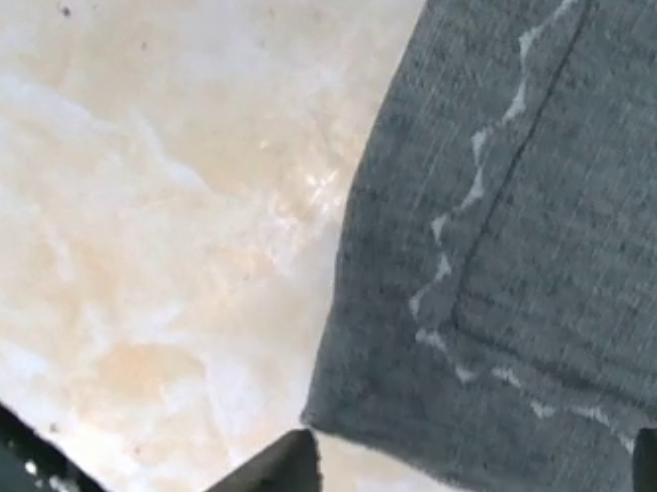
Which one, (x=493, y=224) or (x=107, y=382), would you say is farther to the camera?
(x=107, y=382)

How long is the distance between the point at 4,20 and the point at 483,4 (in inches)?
3.69

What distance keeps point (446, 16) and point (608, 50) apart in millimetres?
32

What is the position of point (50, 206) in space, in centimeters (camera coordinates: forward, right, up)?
(19.4, -5.6, 0.8)

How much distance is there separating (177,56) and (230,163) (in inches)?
0.89

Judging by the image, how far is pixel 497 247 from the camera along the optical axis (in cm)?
17.2

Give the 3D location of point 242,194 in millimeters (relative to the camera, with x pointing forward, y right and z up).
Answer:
(184, -16, 10)

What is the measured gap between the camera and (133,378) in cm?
19.9

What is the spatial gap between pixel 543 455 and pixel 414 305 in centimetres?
4.3

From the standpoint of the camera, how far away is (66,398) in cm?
20.4

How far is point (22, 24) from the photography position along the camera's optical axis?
18.6 cm

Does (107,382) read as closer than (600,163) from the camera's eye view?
No

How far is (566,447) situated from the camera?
17.7 cm

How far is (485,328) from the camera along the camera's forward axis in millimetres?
175

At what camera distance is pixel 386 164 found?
0.569ft

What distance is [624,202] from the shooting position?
0.541ft

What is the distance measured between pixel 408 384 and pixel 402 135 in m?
0.052

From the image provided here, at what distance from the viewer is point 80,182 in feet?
0.627

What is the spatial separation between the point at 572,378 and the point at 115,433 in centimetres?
10.4

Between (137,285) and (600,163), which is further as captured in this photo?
(137,285)

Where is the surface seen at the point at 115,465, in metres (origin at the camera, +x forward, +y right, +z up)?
(0.206, -0.048, -0.051)
